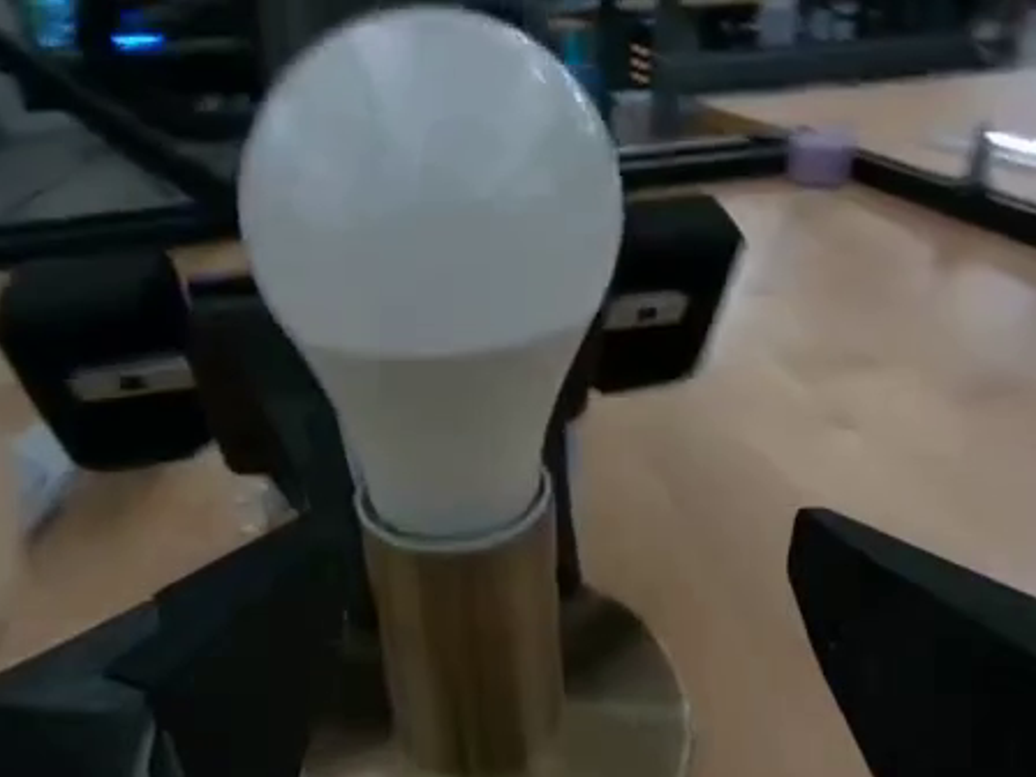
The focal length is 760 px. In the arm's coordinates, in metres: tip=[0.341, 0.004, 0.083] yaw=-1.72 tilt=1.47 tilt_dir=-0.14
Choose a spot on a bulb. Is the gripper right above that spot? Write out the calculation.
Bulb: pixel (433, 292)
Where the gripper would land: below the image
Error right in the image ~ -0.016 m
Error up in the image ~ 0.006 m
Image right, in the arm's axes = (cos(yaw), sin(yaw)) = (cos(-1.72), sin(-1.72)) = (-0.149, -0.989)
Image up, in the arm's axes = (-sin(yaw), cos(yaw)) = (0.989, -0.149)
Move = error right * image right + error up * image up = -0.016 * (-0.149, -0.989) + 0.006 * (0.989, -0.149) = (0.008, 0.015) m
Goal = tip + move = (0.341, 0.004) + (0.008, 0.015) = (0.349, 0.019) m
Length of the move = sqrt(0.008**2 + 0.015**2) = 0.017 m
Lined up (within 0.02 m)? 0.017 < 0.02, so yes
